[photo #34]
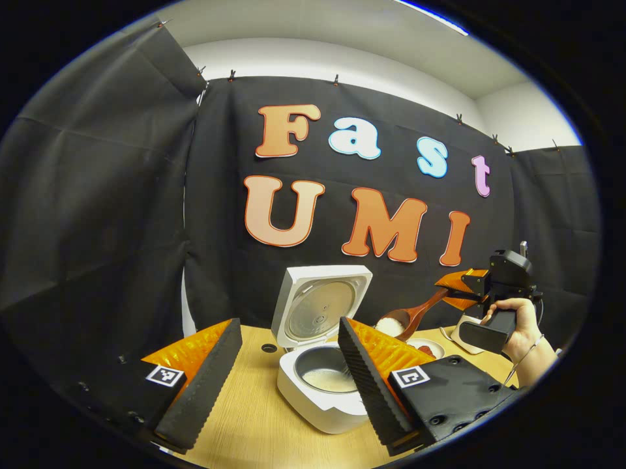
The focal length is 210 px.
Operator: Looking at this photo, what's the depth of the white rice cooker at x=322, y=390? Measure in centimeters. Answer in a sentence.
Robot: The camera is 32.5cm from the white rice cooker at x=322, y=390.
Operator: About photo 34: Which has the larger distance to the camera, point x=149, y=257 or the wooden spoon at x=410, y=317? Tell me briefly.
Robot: Probably point x=149, y=257.
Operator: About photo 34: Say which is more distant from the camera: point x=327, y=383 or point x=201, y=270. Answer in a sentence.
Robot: Point x=201, y=270 is the more distant one.
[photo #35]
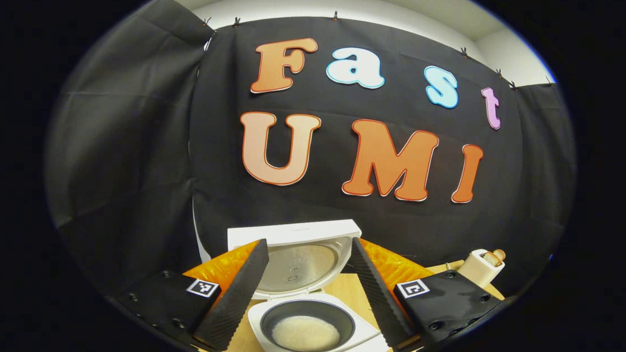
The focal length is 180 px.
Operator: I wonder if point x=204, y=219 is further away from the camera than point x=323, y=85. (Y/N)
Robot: Y.
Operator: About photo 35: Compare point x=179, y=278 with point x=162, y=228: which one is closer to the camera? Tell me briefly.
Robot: Point x=179, y=278, by the look of it.
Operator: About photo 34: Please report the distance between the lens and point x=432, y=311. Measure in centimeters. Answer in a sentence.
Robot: I'd say 89.9cm.
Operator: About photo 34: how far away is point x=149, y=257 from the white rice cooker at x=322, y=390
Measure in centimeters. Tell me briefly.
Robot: approx 73.6cm
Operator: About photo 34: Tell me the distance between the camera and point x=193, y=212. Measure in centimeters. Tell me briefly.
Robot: 82.3cm, roughly.
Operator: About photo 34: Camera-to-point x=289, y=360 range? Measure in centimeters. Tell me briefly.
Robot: 41.3cm from the camera.
